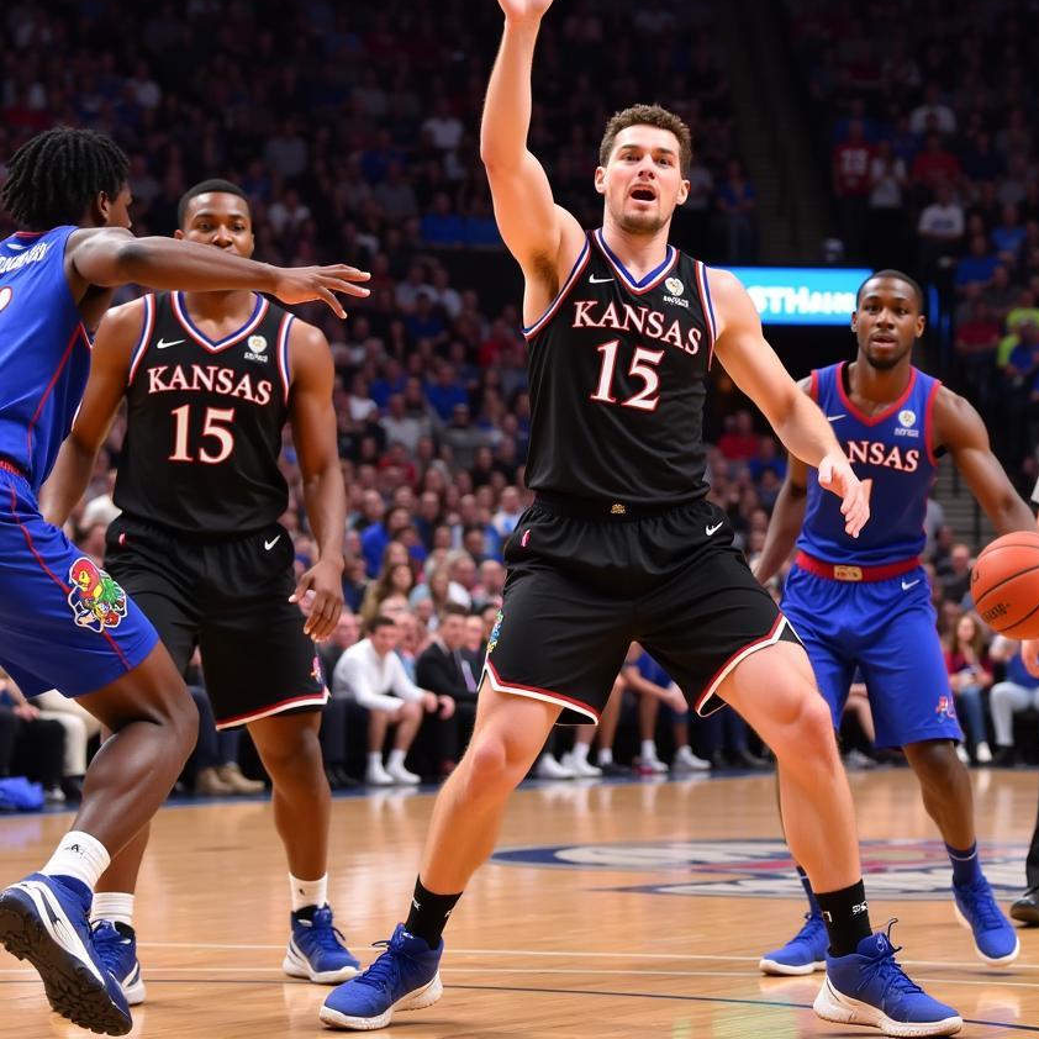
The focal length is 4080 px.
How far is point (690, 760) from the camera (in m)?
30.87
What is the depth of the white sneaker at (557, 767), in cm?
2899.0
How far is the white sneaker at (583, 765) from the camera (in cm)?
2915.3
